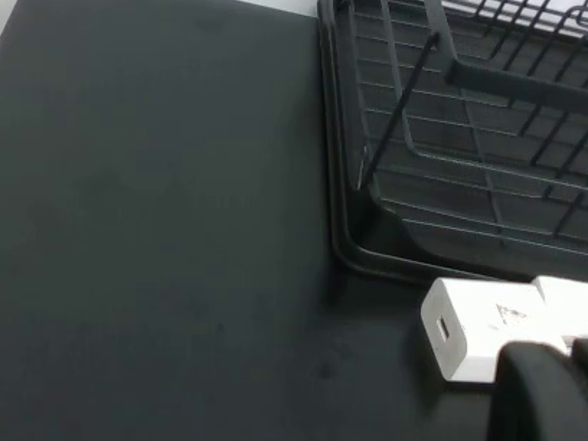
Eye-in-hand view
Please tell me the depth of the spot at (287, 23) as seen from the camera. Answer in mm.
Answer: Estimated at 704 mm.
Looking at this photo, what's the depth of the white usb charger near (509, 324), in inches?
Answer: Looks like 17.8 in.
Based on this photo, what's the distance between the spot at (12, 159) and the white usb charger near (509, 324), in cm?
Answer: Around 28.4 cm, point to point.
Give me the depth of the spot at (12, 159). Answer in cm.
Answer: Depth: 48.5 cm.
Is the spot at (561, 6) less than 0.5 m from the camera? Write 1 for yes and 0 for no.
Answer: 0
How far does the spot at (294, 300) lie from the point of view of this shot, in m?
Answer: Somewhere near 0.464 m.
